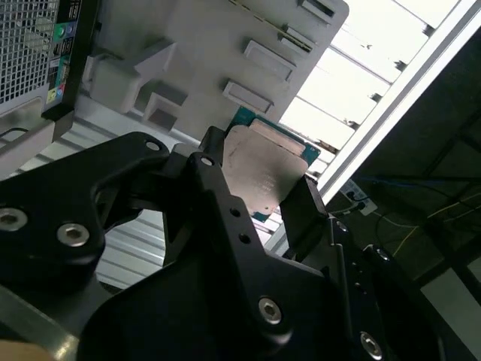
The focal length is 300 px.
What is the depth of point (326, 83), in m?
0.337
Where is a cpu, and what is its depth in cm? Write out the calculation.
Location: (264, 167)
Edges: (225, 137), (291, 190)
Size in the image = sqrt((291 - 225)^2 + (190 - 137)^2) = 85 px
True size ≈ 4.4 cm
Depth = focal length * true size / size in the image = 300 * 4.4 / 85 = 15.5 cm
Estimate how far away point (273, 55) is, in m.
0.307
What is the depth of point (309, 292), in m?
0.084
